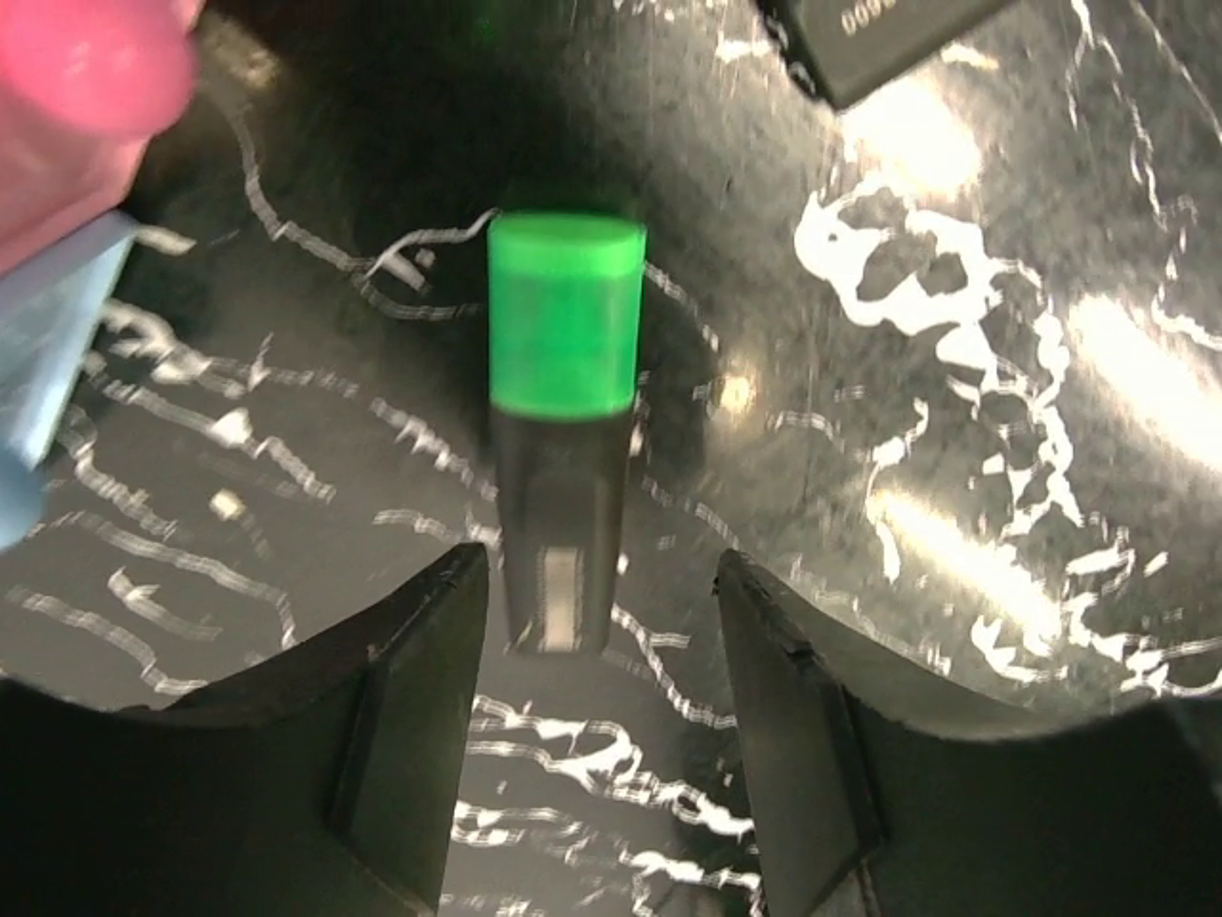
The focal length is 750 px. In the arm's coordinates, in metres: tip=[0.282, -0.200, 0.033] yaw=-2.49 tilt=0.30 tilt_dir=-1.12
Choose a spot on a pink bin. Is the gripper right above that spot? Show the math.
Pink bin: at (96, 71)
Going straight down, the gripper lands at: (602, 532)
Gap right in the image ≈ -0.056 m
Gap up in the image ≈ 0.089 m
Image right, in the arm's axes = (cos(yaw), sin(yaw)) = (cos(-2.49), sin(-2.49)) = (-0.795, -0.606)
Image up, in the arm's axes = (-sin(yaw), cos(yaw)) = (0.606, -0.795)
Move = gap right × image right + gap up × image up = -0.056 × (-0.795, -0.606) + 0.089 × (0.606, -0.795) = (0.098, -0.037) m
Goal = tip + move = (0.282, -0.200) + (0.098, -0.037) = (0.380, -0.237) m
Length of the move = √(0.098² + (-0.037)²) = 0.105 m
Lined up (within 0.02 m)? 0.105 ≥ 0.02, so no
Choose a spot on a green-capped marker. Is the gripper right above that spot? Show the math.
Green-capped marker: at (566, 272)
Going straight down, the gripper lands at: (602, 532)
Gap right in the image ≈ -0.007 m
Gap up in the image ≈ 0.058 m
Image right, in the arm's axes = (cos(yaw), sin(yaw)) = (cos(-2.49), sin(-2.49)) = (-0.795, -0.606)
Image up, in the arm's axes = (-sin(yaw), cos(yaw)) = (0.606, -0.795)
Move = gap right × image right + gap up × image up = -0.007 × (-0.795, -0.606) + 0.058 × (0.606, -0.795) = (0.041, -0.042) m
Goal = tip + move = (0.282, -0.200) + (0.041, -0.042) = (0.323, -0.242) m
Length of the move = √(0.041² + (-0.042)²) = 0.059 m
Lined up (within 0.02 m)? 0.059 ≥ 0.02, so no
